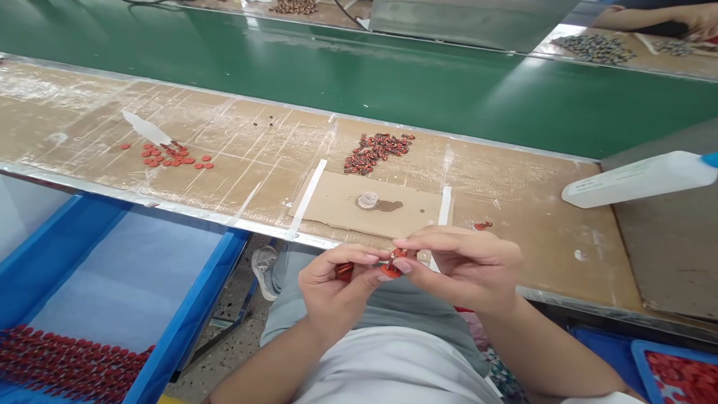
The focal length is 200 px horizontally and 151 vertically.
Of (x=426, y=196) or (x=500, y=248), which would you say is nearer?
(x=500, y=248)

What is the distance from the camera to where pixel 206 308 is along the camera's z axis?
1.547ft

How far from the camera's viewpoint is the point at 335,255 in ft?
0.616

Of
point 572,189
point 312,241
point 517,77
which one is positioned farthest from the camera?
point 517,77

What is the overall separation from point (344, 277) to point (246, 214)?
25.8 centimetres

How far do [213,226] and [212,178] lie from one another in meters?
0.270

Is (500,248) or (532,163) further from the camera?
(532,163)

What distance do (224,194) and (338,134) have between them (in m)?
0.314

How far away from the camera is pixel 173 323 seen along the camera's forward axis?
0.371 m

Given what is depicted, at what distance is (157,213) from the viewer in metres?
0.553

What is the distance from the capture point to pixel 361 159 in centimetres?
44.7

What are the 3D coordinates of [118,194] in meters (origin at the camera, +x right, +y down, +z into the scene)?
(-0.487, -0.020, 0.350)

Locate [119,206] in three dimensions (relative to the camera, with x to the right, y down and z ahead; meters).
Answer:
(-0.739, 0.021, 0.535)

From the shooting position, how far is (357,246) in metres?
0.199

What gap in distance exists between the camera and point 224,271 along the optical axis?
1.655 feet

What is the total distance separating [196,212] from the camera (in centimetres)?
35.7

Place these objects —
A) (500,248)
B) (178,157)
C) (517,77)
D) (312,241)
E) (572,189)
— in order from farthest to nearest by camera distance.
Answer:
(517,77) > (572,189) > (178,157) > (312,241) > (500,248)

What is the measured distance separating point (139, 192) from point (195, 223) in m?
0.236

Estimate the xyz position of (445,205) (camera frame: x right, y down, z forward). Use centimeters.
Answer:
(16.8, 0.8, 42.9)

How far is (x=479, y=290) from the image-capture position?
0.559 ft

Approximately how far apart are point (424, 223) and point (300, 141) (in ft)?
1.176

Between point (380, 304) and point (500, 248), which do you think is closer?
point (500, 248)

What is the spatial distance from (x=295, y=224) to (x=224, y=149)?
29.0 cm
